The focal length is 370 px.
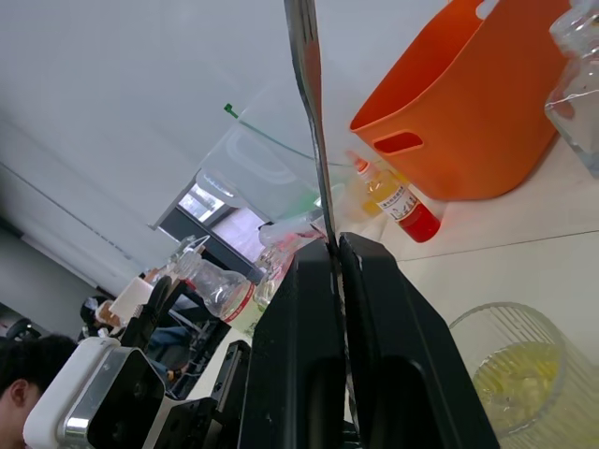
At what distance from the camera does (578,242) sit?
28.7 cm

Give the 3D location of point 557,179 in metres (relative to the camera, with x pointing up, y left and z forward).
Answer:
(0.042, -0.252, 0.352)

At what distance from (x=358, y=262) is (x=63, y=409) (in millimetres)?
142

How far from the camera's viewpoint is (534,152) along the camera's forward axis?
0.382 m

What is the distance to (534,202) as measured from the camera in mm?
355

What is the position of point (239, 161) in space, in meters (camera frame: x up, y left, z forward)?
(0.109, 0.105, 0.661)

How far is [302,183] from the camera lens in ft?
2.116

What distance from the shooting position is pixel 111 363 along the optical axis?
0.514 ft

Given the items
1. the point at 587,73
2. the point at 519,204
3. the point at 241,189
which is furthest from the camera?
the point at 241,189

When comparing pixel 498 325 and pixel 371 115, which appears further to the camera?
pixel 371 115

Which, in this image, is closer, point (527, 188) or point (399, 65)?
point (527, 188)

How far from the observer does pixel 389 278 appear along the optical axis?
0.233 ft

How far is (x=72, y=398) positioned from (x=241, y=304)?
337 millimetres

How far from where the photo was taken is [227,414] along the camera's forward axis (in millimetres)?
188

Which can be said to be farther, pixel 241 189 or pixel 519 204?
pixel 241 189

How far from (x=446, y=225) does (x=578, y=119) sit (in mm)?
188

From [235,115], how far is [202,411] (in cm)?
46.1

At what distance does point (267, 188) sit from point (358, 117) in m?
0.260

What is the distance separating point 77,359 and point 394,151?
1.260ft

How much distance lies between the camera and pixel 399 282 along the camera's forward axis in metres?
0.070

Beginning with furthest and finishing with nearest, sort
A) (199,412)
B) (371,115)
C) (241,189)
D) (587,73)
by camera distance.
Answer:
1. (241,189)
2. (371,115)
3. (587,73)
4. (199,412)

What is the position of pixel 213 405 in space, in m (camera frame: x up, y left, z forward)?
(-0.092, 0.042, 0.184)

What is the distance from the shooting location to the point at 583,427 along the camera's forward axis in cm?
15.7
